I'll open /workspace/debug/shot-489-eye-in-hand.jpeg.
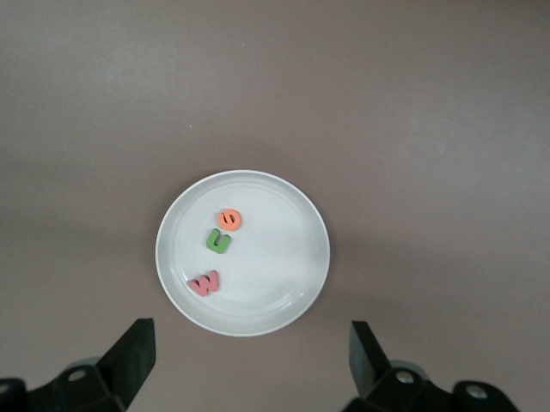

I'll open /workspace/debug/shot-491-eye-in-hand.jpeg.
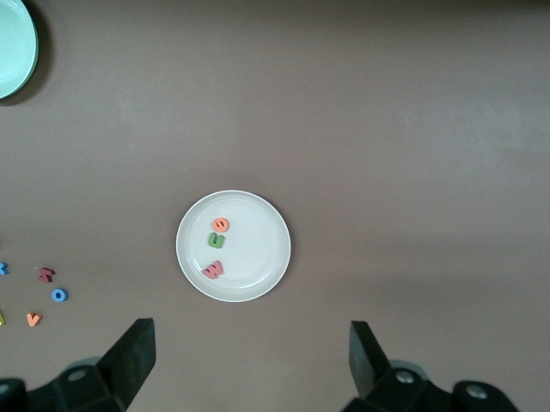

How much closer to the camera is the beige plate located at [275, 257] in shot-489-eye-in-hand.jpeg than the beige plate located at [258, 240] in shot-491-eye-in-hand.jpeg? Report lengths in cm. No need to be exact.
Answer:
19 cm
